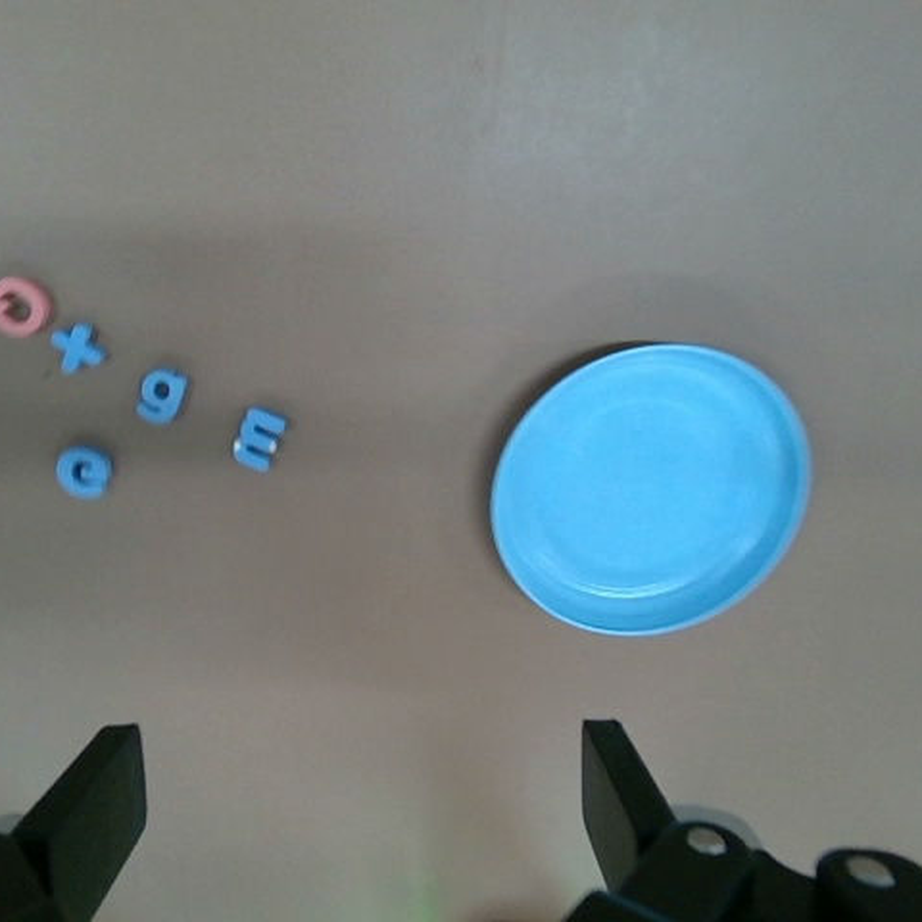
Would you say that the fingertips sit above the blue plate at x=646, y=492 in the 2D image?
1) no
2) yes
1
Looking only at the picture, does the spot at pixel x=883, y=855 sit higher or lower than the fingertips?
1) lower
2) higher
1
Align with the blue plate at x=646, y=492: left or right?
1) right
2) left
1
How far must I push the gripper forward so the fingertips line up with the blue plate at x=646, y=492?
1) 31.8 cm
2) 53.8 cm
1
